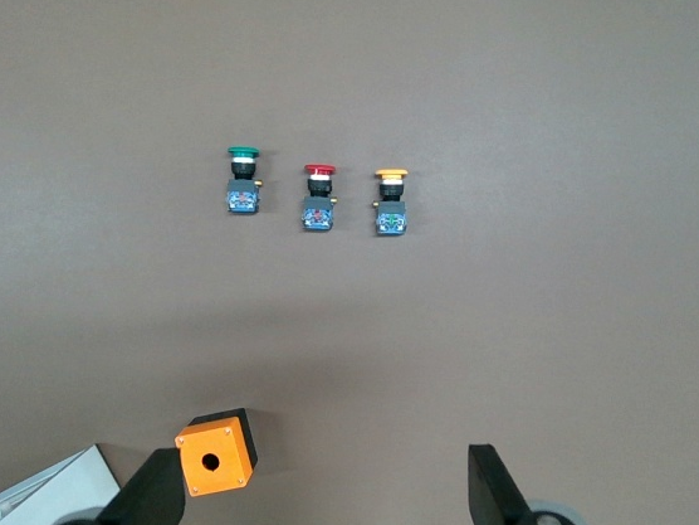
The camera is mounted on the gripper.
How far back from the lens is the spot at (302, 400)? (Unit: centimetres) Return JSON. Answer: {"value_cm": 63.8}
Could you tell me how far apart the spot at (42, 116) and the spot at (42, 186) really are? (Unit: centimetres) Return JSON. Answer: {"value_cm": 8.9}
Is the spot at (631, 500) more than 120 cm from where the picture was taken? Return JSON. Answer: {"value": false}
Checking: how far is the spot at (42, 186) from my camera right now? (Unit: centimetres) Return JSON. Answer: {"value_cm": 63.3}
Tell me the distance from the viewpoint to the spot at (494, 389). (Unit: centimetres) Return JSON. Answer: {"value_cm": 62.3}
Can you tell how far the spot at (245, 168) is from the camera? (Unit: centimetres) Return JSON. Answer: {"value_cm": 59.4}
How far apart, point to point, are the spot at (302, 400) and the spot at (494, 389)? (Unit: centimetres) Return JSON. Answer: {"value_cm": 25.2}
